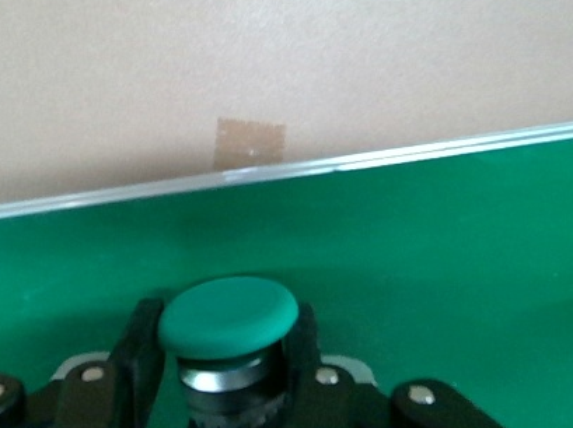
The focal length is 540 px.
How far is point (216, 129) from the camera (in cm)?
23.4
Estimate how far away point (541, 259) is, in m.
0.166
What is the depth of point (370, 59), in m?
0.231
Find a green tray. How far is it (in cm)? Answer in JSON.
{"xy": [481, 265], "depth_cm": 16.6}
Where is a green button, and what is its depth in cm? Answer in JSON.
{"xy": [223, 318], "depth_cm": 13.8}
